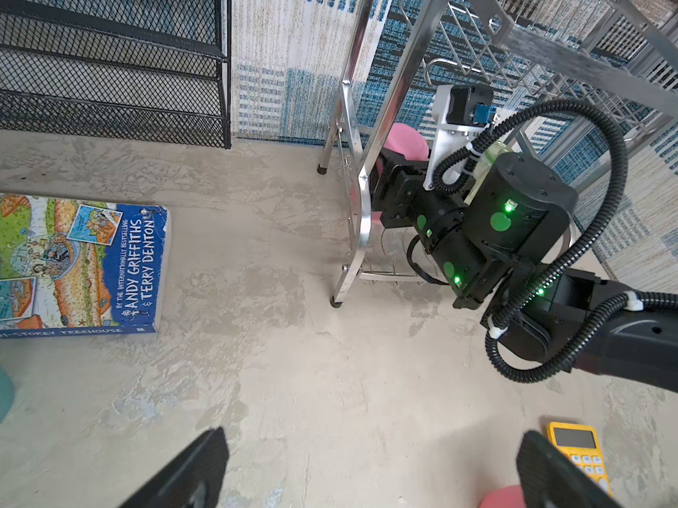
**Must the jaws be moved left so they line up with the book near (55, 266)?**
yes

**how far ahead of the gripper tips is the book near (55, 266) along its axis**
The book near (55, 266) is 21.3 centimeters ahead.

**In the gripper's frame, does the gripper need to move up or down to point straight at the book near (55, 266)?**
It's down.

